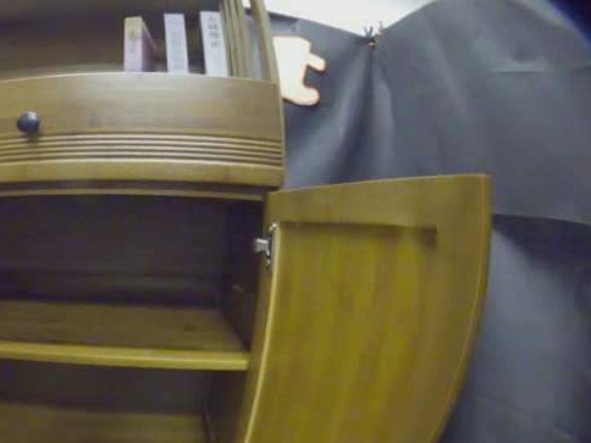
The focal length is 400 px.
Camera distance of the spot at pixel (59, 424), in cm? 55
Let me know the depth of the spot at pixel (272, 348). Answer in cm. 42
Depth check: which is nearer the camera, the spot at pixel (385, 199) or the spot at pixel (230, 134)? spot at pixel (385, 199)
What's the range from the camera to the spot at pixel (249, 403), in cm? 44
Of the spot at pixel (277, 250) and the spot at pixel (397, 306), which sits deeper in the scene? spot at pixel (277, 250)
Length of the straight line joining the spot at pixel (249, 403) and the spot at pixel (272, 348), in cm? 10
